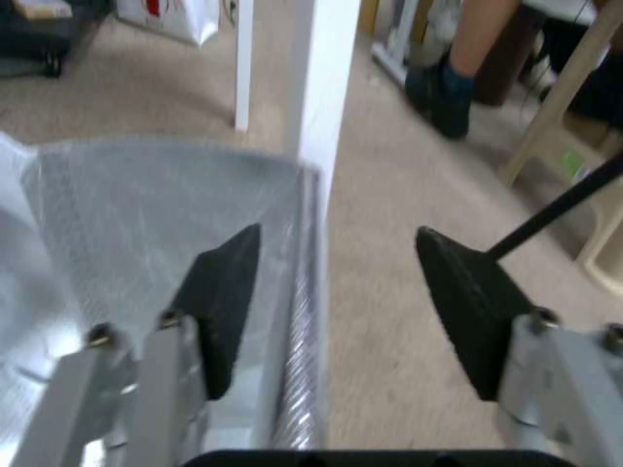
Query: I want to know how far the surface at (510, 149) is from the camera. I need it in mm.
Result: 976 mm
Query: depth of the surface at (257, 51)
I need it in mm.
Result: 1138 mm
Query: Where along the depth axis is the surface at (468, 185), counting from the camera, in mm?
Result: 765 mm
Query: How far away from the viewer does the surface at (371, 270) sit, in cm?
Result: 51.6 cm
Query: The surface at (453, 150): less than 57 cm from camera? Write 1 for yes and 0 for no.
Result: 0
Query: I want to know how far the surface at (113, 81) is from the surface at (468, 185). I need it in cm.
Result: 91.1 cm
